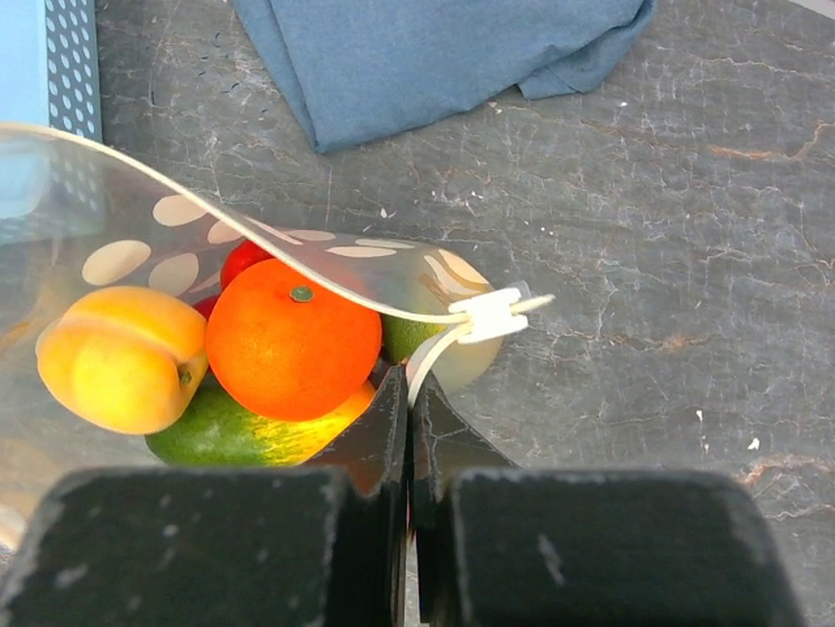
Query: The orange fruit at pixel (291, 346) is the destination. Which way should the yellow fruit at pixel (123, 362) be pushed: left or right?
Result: right
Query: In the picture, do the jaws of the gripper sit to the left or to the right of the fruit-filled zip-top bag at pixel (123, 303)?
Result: right
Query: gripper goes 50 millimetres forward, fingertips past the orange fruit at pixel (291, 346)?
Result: yes
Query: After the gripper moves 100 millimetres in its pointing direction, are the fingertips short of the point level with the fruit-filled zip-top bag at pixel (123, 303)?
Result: no
